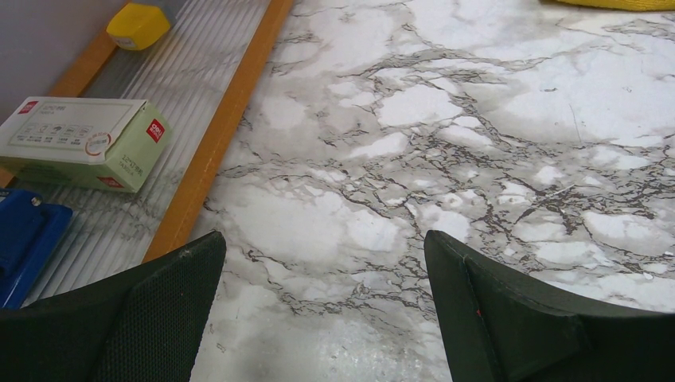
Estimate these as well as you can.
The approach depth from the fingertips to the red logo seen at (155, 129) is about 10.8 centimeters.
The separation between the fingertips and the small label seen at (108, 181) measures 16.7 centimeters.
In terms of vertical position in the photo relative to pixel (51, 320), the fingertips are further up.
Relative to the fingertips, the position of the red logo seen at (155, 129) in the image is higher.
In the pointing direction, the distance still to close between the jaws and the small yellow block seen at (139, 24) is 24.5 centimeters.
